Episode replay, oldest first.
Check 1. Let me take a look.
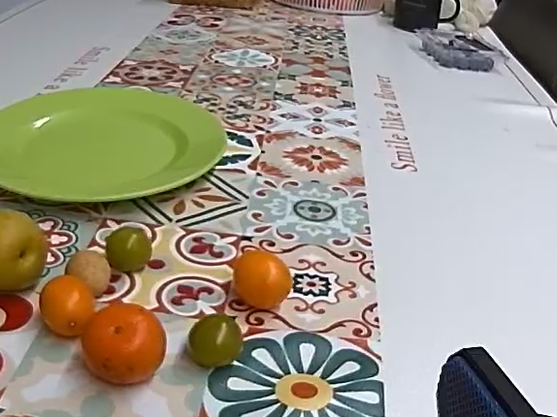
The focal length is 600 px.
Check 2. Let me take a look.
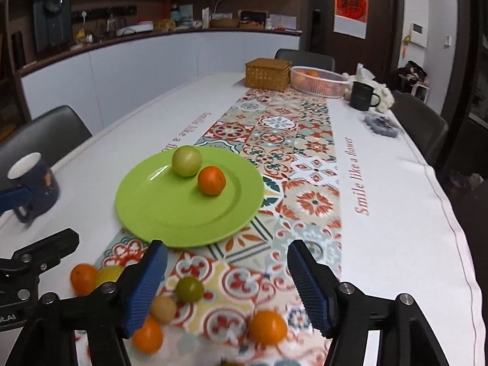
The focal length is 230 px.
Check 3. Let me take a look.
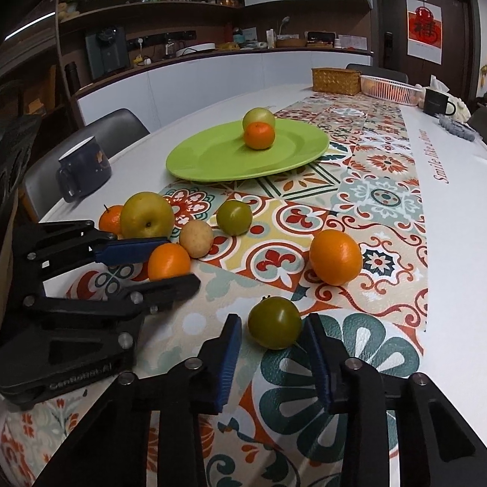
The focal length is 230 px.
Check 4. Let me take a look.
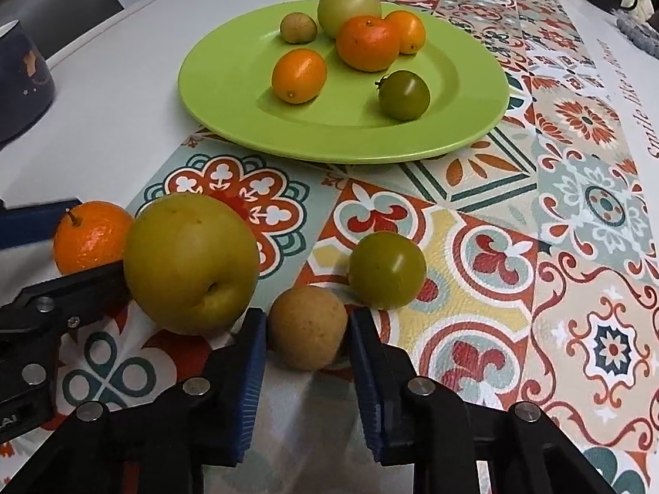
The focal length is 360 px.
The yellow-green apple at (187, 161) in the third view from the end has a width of 48mm.
